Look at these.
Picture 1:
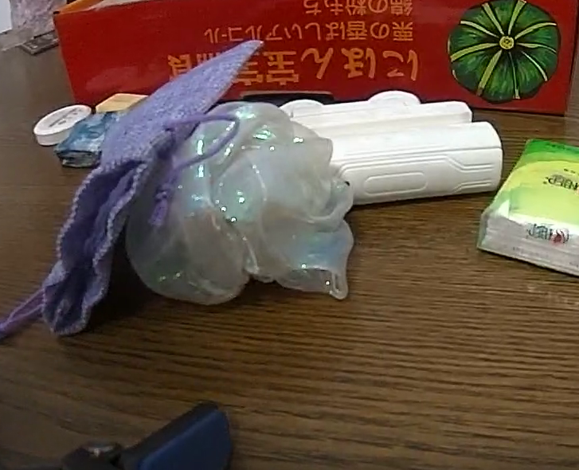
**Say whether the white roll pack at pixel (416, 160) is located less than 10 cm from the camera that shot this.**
No

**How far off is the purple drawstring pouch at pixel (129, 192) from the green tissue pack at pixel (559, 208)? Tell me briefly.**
It's about 14.1 cm.

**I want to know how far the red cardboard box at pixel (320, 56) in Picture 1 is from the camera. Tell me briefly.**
About 31.8 cm from the camera.

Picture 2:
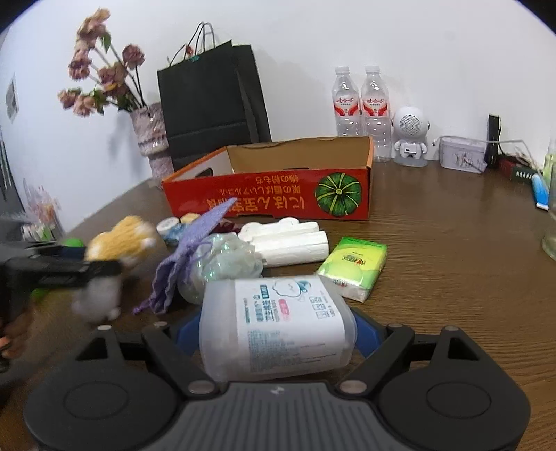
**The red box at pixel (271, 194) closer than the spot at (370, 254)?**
No

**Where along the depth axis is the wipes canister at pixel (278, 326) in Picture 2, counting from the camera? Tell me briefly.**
The wipes canister at pixel (278, 326) in Picture 2 sits about 10.4 cm away.

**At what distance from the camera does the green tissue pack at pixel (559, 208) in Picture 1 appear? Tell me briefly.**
Approximately 19.0 cm.

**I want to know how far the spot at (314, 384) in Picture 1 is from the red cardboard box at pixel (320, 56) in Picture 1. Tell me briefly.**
I get 20.5 cm.

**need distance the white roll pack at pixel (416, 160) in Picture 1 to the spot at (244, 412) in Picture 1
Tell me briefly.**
~11.9 cm

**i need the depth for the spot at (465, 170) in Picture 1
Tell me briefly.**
Around 22.5 cm.

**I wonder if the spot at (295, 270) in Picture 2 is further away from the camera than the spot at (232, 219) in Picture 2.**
No

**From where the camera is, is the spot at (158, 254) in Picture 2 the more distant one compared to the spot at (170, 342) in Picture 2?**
Yes

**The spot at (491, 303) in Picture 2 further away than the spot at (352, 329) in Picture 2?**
Yes

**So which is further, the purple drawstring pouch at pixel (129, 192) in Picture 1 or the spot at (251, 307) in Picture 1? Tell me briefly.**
The spot at (251, 307) in Picture 1 is farther.

